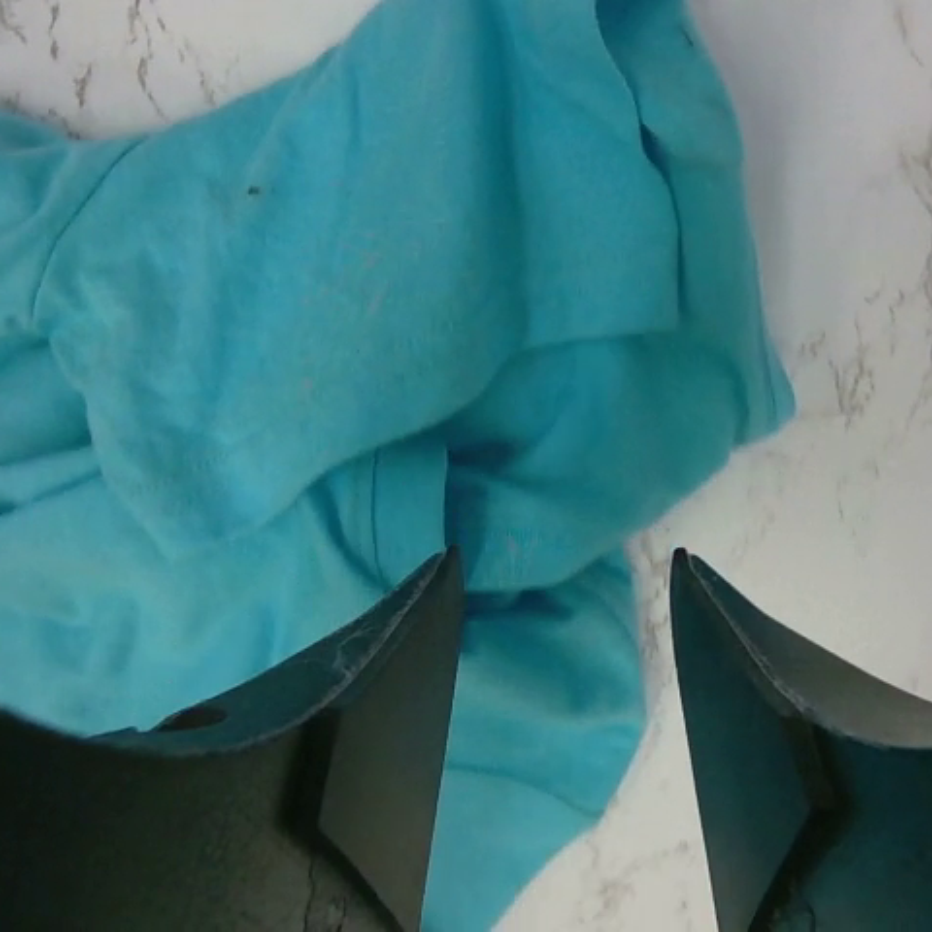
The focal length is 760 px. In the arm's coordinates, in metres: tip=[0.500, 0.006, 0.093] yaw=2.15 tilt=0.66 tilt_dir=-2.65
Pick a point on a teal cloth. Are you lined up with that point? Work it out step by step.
Teal cloth: at (402, 305)
Going straight down, the gripper lands at: (552, 512)
Gap right in the picture: about -0.034 m
Gap up in the picture: about 0.052 m
Picture right, in the arm's axes = (cos(yaw), sin(yaw)) = (cos(2.15), sin(2.15)) = (-0.547, 0.837)
Picture up, in the arm's axes = (-sin(yaw), cos(yaw)) = (-0.837, -0.547)
Move = gap right * picture right + gap up * picture up = -0.034 * (-0.547, 0.837) + 0.052 * (-0.837, -0.547) = (-0.025, -0.057) m
Goal = tip + move = (0.500, 0.006) + (-0.025, -0.057) = (0.475, -0.051) m
Distance to move = sqrt((-0.025)^2 + (-0.057)^2) = 0.062 m
Lined up (within 0.02 m)? 0.062 >= 0.02, so no
